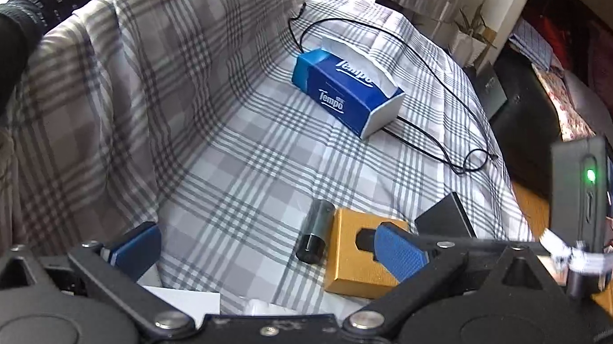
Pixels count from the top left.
Operator: Length of the blue Tempo tissue box at (335, 74) (longest side)? Tell me briefly.
Robot: About 6.9 inches, I think.
Operator: how far away is the blue Tempo tissue box at (335, 74) from the camera in this shot
Tell me briefly.
Robot: About 19.5 inches.
Operator: Before I do anything, I need to know how wide the blue Tempo tissue box at (335, 74) is. Tell me briefly.
Robot: Something like 4.2 inches.
